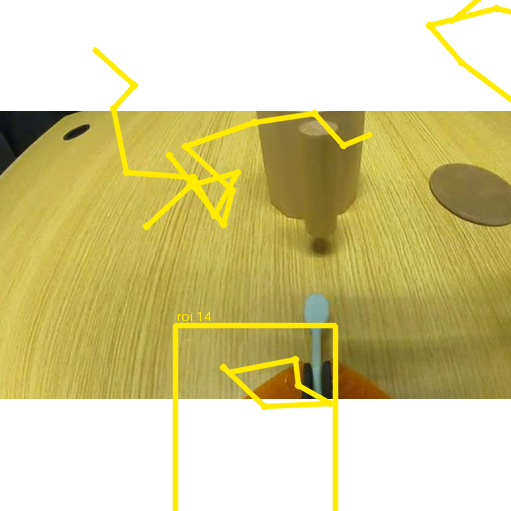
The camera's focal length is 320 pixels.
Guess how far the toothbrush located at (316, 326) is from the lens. 160 mm
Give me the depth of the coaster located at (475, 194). 219 mm
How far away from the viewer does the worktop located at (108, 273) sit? 227 mm
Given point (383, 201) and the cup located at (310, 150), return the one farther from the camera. point (383, 201)
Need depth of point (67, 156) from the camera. 390 mm
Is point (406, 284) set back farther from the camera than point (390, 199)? no
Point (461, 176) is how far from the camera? 236 mm
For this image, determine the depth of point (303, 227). 228 mm
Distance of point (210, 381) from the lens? 164 mm
